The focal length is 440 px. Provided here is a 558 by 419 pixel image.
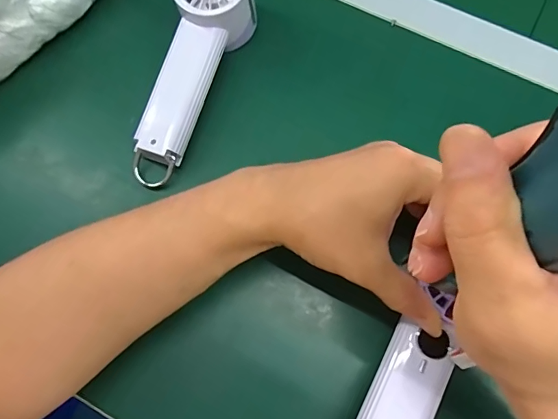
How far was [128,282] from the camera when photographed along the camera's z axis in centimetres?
25.4

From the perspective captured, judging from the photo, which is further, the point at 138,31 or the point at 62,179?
the point at 138,31

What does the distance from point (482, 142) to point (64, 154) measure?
0.343m

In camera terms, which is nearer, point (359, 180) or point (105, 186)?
point (359, 180)

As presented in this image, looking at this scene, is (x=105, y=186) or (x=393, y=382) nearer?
(x=393, y=382)

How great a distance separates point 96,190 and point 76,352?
0.142m

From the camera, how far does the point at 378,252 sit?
251 millimetres

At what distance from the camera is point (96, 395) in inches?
11.84

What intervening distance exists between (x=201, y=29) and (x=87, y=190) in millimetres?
160

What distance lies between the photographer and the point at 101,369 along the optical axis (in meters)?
0.297

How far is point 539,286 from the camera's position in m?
0.139

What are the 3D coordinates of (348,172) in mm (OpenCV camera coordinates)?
(40, -21, 253)

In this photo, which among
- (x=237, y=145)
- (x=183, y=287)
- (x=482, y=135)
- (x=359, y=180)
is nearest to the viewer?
(x=482, y=135)

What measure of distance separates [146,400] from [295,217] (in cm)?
17.6

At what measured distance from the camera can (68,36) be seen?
0.398 meters

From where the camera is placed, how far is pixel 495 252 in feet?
0.445

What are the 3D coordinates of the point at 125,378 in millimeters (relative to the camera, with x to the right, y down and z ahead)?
(-106, 117, 306)

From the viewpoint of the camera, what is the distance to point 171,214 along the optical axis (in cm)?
26.1

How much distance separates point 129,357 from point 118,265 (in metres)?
0.092

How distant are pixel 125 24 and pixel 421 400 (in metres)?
0.393

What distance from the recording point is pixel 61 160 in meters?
0.366

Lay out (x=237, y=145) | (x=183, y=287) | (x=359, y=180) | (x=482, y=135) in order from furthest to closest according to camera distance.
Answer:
(x=237, y=145), (x=183, y=287), (x=359, y=180), (x=482, y=135)

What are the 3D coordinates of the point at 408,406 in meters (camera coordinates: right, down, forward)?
(0.080, 0.122, 0.275)
